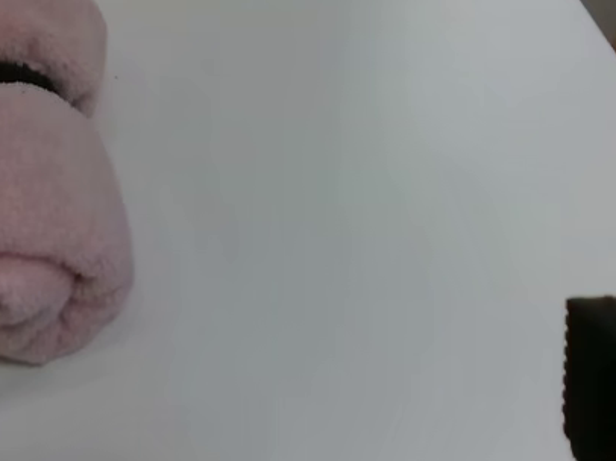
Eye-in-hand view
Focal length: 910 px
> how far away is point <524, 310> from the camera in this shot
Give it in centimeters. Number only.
37.9
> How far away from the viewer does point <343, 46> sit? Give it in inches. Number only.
18.0
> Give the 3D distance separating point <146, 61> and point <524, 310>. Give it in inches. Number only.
8.6
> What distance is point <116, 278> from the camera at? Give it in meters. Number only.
0.361
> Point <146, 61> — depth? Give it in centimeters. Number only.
45.0
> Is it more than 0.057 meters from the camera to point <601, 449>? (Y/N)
Y
